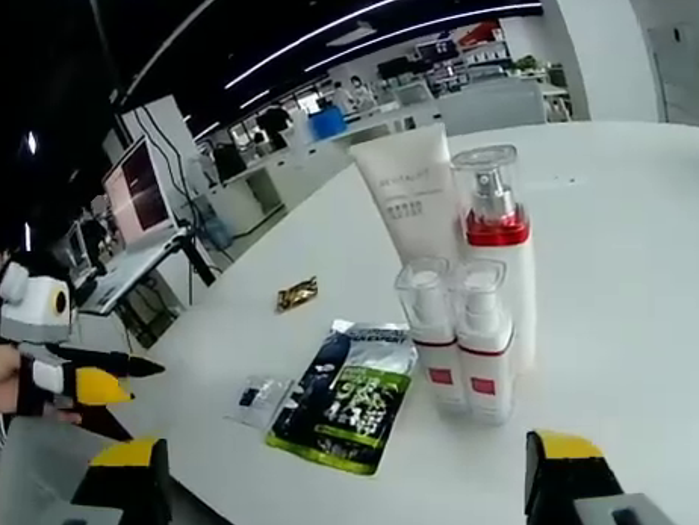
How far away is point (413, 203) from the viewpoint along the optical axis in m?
0.187

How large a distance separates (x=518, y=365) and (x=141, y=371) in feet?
1.207

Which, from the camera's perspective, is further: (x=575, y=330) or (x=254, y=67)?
(x=254, y=67)

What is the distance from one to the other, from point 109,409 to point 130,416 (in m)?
0.096

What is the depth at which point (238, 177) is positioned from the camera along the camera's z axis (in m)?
3.261

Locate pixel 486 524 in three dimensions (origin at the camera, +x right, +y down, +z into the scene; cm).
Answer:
(8.2, 14.9, 12.5)

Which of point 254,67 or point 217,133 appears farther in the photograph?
point 217,133

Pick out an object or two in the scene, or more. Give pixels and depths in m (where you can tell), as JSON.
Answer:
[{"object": "black-green pouch", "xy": [345, 391], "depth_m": 0.259}, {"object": "gold packet", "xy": [297, 294], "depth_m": 0.454}, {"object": "red band", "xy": [492, 232]}, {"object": "small silver sachet", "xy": [260, 395], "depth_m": 0.299}, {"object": "white tube", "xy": [406, 185], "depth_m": 0.183}]

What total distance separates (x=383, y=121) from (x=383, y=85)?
2800 mm

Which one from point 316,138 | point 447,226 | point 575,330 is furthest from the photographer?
point 316,138

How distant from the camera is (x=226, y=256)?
3.243 meters

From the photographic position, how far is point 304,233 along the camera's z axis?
0.679 metres

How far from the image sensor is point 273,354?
1.156 ft

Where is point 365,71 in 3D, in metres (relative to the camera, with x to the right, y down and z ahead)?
(0.270, -3.231, 4.671)

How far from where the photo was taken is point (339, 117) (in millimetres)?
2711

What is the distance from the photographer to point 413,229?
7.66 inches

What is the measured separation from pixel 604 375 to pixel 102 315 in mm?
687

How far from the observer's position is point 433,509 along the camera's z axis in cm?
14.8
